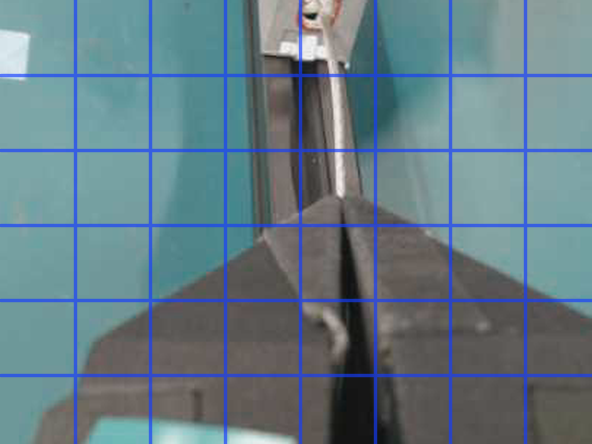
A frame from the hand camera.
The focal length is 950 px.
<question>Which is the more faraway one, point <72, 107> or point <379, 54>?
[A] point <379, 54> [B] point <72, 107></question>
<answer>A</answer>
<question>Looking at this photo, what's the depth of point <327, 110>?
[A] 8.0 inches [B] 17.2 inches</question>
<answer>A</answer>
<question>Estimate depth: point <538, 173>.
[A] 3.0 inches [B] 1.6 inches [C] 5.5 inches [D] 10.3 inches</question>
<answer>D</answer>
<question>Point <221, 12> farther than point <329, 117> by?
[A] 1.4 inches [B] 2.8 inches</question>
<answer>B</answer>
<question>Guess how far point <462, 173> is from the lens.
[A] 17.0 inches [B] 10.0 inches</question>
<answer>B</answer>
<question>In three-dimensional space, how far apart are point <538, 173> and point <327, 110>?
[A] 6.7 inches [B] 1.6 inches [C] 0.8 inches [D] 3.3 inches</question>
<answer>D</answer>
